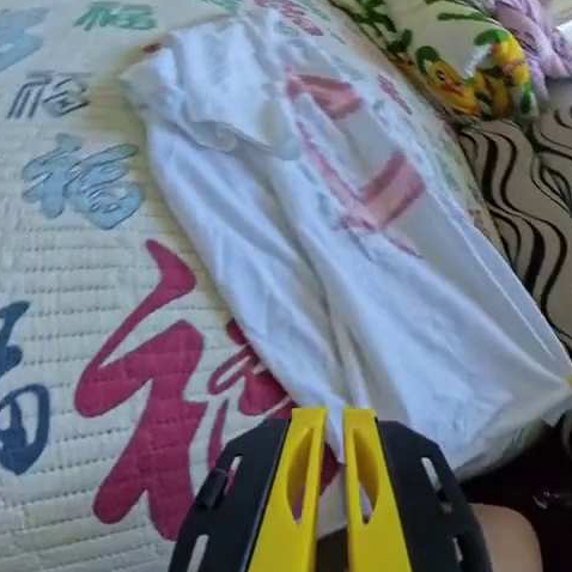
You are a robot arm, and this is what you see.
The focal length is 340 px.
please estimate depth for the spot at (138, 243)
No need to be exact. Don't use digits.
twenty-one centimetres
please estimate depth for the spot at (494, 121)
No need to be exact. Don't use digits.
ninety-two centimetres
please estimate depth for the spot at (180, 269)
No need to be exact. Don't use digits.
twenty-two centimetres
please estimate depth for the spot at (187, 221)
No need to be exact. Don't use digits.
twenty-three centimetres
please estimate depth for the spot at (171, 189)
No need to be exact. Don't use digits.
twenty-three centimetres
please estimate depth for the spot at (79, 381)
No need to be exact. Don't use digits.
fifteen centimetres
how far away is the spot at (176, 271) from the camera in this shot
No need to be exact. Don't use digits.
twenty-two centimetres
